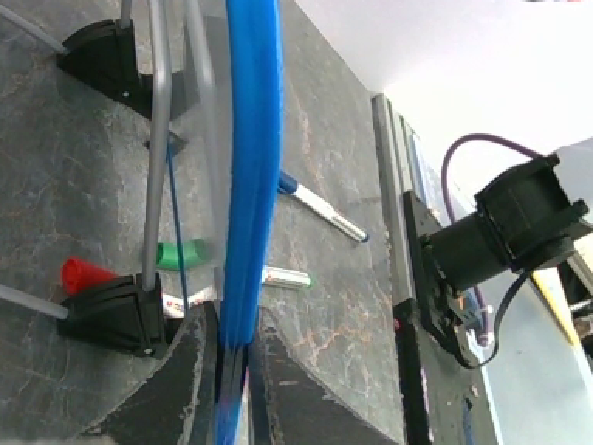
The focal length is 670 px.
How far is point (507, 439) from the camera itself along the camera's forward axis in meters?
0.602

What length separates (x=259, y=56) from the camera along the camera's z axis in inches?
3.38

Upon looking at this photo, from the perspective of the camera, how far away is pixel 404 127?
88.1 cm

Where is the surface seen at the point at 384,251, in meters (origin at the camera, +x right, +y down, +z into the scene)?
(0.075, 0.026, 0.589)

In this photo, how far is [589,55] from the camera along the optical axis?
87.1cm

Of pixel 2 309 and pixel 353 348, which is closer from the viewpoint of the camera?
pixel 2 309

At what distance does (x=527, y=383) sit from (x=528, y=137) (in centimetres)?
36.4

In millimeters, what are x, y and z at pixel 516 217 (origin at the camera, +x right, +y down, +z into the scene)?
(188, -4, 592)

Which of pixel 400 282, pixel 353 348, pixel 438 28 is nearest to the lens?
pixel 353 348

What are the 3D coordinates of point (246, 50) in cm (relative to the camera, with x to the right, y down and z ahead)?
(-0.6, -2.2, 8.6)

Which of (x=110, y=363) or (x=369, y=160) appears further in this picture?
(x=369, y=160)

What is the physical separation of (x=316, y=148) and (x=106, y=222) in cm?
30.4

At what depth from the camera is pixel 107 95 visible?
0.353 m

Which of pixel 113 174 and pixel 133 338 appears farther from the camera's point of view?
pixel 113 174

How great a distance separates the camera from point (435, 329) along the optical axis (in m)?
0.564

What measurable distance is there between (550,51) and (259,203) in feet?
2.831

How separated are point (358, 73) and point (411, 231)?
294 mm

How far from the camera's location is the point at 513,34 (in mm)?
852

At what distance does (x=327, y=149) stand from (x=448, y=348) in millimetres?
201

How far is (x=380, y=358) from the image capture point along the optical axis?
1.562 ft

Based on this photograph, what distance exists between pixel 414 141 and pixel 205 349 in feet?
2.629

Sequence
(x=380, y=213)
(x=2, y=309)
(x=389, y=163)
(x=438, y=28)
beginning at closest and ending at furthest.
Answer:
1. (x=2, y=309)
2. (x=380, y=213)
3. (x=389, y=163)
4. (x=438, y=28)

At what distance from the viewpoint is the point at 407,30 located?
0.845m
